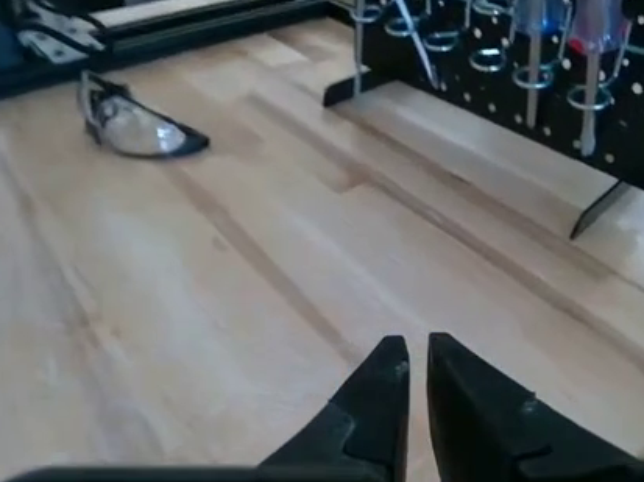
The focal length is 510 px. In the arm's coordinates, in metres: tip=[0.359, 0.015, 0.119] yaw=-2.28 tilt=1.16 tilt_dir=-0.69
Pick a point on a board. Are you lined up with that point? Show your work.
Board: at (548, 39)
Spot straight below the gripper: below the picture
Error right in the picture ≈ 0.100 m
Error up in the picture ≈ 0.268 m
Picture right, in the arm's axes = (cos(yaw), sin(yaw)) = (cos(-2.28), sin(-2.28)) = (-0.651, -0.759)
Picture up, in the arm's axes = (-sin(yaw), cos(yaw)) = (0.759, -0.651)
Move = error right * picture right + error up * picture up = 0.100 * (-0.651, -0.759) + 0.268 * (0.759, -0.651) = (0.138, -0.250) m
Goal = tip + move = (0.359, 0.015) + (0.138, -0.250) = (0.497, -0.235) m
Distance to move = sqrt(0.138^2 + (-0.250)^2) = 0.286 m
Lined up (within 0.02 m)? 0.286 >= 0.02, so no
